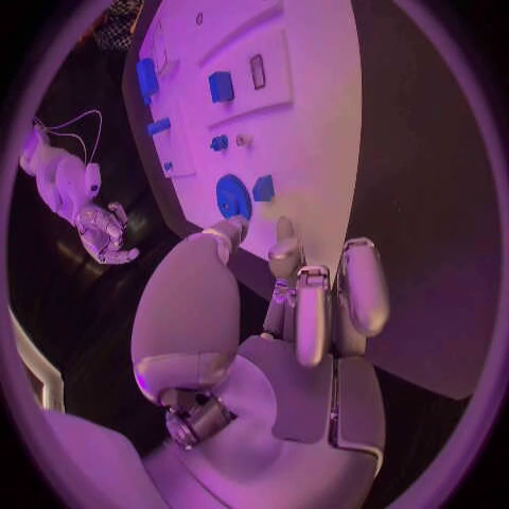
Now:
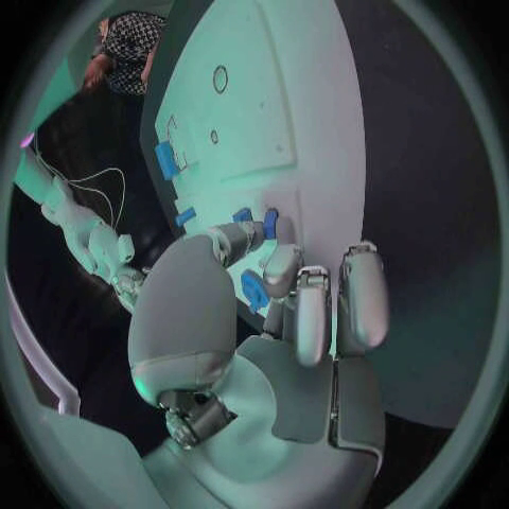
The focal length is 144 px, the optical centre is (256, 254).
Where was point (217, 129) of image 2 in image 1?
[204, 12]
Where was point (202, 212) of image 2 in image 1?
[177, 120]
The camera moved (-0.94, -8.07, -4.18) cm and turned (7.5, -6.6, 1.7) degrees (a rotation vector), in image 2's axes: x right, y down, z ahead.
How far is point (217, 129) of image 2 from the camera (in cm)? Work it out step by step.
Match in image 1: (204, 12)
Lens distortion: too large to triangulate
Depth ≈ 12.7 cm
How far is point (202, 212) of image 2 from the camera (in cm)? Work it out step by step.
Match in image 1: (177, 120)
Lens distortion: too large to triangulate
Depth ≈ 24.4 cm
